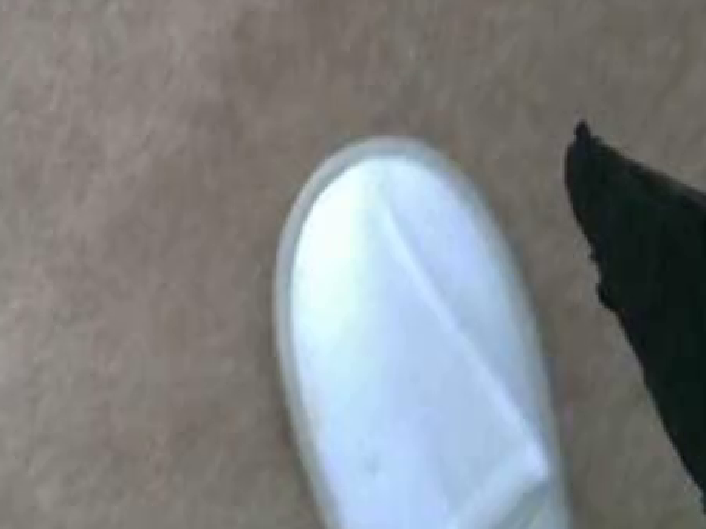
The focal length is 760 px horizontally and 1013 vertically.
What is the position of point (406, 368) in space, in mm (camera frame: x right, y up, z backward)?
(21, -33, -342)

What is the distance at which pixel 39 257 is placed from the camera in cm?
36.4

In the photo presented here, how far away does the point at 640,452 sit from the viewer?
0.379 m

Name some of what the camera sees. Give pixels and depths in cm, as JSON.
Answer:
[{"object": "slipper", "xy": [417, 392], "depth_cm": 34.1}]

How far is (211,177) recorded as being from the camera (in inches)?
14.78

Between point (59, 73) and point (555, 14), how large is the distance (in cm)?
25.4

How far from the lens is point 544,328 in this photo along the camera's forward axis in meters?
0.381

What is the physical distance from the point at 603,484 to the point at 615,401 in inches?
1.13

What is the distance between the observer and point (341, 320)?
347 millimetres

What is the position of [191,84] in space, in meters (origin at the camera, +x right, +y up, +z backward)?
(-0.084, 0.070, -0.380)

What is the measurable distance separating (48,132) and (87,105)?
0.075ft

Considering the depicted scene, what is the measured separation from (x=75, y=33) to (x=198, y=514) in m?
0.196

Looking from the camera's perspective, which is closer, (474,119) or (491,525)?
(491,525)

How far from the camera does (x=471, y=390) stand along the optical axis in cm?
33.7

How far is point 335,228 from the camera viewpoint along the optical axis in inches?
13.83

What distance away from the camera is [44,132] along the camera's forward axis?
1.216ft

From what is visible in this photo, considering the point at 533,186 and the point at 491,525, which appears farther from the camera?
the point at 533,186
